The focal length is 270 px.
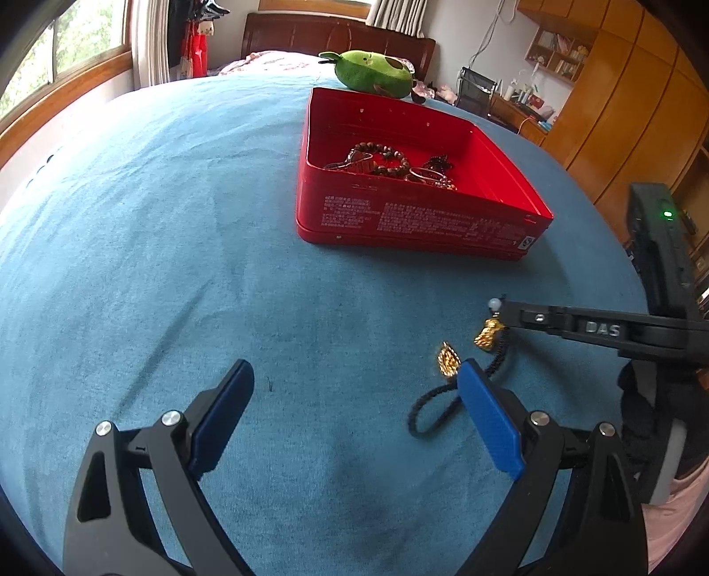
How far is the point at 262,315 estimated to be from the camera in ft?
0.562

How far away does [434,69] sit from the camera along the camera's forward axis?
2.015 meters

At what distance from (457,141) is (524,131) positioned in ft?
7.313

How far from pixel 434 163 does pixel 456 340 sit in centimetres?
24.5

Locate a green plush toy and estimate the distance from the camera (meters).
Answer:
(372, 73), 0.442 meters

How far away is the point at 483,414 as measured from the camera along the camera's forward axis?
8.4 cm

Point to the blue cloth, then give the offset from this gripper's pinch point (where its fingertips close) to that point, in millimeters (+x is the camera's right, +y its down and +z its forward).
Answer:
(177,266), offset (-134, -54, 43)

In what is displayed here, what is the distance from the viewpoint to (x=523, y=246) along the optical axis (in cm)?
24.6

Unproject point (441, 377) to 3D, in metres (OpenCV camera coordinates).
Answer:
(0.060, 0.060, 0.176)

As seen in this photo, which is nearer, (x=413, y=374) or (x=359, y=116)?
(x=413, y=374)

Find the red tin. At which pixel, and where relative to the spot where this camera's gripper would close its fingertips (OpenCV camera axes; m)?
(421,222), offset (0.053, -0.090, 0.077)

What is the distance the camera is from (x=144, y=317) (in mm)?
147

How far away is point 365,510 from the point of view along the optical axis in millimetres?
119

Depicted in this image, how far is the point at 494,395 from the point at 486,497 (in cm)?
12.3

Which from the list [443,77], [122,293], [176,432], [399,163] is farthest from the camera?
[443,77]

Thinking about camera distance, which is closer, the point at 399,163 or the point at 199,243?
the point at 199,243

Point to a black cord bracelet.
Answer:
[443,395]

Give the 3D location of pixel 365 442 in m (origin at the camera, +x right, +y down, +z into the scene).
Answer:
(0.006, 0.089, 0.143)

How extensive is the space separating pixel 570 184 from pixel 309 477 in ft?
2.963

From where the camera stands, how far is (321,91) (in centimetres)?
28.3

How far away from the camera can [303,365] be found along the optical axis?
0.161 m
